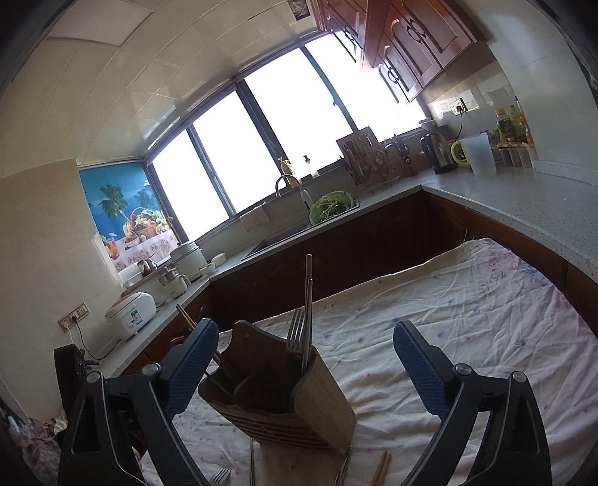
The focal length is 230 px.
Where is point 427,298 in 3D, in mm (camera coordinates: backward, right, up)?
(-382, 230, -78)

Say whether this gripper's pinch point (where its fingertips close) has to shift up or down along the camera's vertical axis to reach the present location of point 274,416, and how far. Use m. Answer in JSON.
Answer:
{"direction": "down", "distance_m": 0.114}

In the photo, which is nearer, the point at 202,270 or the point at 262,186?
the point at 202,270

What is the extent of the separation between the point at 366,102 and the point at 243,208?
144.7cm

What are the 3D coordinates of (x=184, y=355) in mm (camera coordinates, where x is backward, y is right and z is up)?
(-79, -49, -41)

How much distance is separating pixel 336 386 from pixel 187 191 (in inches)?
94.27

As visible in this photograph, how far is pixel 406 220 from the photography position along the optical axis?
110.4 centimetres

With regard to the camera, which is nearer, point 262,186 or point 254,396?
point 254,396

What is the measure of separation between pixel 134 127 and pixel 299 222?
1.764m

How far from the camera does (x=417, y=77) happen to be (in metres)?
0.816

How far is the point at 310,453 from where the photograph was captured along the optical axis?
0.694 feet

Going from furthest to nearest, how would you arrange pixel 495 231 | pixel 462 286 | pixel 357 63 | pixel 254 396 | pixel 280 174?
pixel 280 174
pixel 357 63
pixel 495 231
pixel 462 286
pixel 254 396

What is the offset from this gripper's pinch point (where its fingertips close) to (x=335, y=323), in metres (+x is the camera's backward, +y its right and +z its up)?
(-0.332, 0.065, -0.102)

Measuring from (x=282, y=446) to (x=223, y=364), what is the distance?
0.139 metres

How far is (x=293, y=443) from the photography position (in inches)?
8.18

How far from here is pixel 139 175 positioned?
6.173 ft

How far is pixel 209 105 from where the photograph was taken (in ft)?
5.571

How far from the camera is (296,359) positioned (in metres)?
0.213

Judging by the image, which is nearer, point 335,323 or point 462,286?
point 462,286

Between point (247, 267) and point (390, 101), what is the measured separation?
5.354 ft

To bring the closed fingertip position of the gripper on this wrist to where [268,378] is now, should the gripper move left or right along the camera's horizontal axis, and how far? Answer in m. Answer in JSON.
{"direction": "left", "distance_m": 0.040}

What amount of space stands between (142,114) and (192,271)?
56.96 inches

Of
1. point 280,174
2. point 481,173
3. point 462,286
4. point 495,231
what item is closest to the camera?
point 462,286

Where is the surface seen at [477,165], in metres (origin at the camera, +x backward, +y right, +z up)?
(-0.648, 0.666, 0.350)

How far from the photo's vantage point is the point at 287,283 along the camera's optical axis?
137.5 cm

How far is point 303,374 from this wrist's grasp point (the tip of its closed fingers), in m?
0.095

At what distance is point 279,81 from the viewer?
5.141 ft
